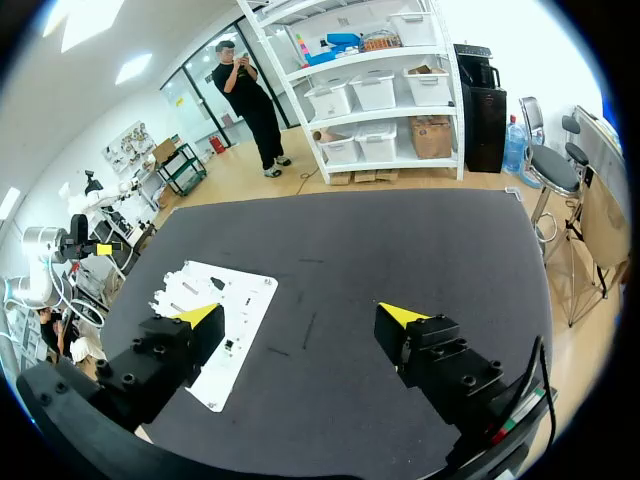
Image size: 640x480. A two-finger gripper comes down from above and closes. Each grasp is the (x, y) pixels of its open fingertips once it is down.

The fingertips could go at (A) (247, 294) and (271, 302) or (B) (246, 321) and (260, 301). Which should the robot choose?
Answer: A

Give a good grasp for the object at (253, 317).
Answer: [[241, 304], [270, 313]]

